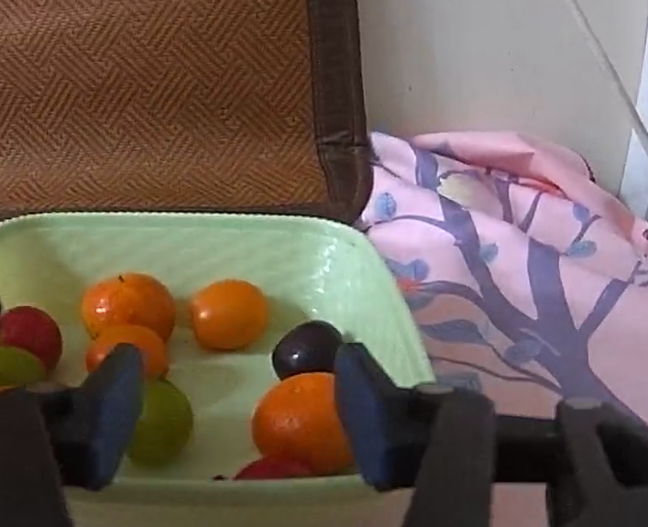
Operator: Which is farther away in this picture, point (463,175) or point (626,139)?
Robot: point (626,139)
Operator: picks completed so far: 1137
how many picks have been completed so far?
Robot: 1137 picks
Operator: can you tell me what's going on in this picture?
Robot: dark gripper fingers are reaching toward a light green tray of colorful fruit-like items, with a brown woven-looking panel and pink tree-print fabric behind it.
Operator: How far is the light green bowl located at (351,278) from where the picture was taken? Report lengths in inches. Roughly is fine.
Robot: 11 inches
Operator: please estimate depth for point (471,188)
Report lengths in inches. Roughly is fine.
Robot: 18 inches
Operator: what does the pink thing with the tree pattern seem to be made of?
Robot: soft fabric
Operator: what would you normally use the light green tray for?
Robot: holding or serving things like fruit
